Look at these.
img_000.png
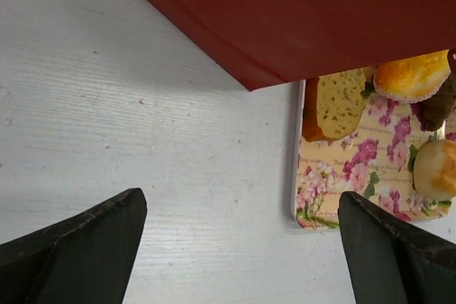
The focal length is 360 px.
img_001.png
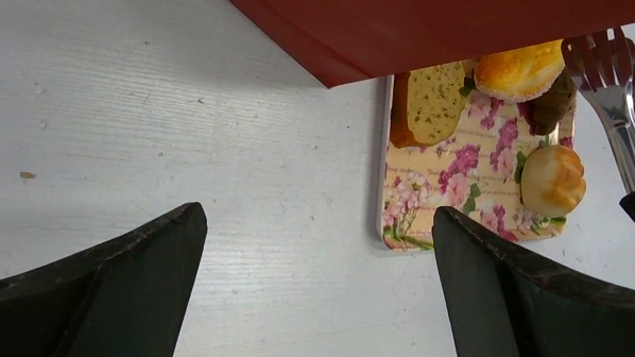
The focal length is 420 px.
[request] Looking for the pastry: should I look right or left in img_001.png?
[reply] right
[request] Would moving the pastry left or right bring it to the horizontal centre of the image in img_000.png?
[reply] left
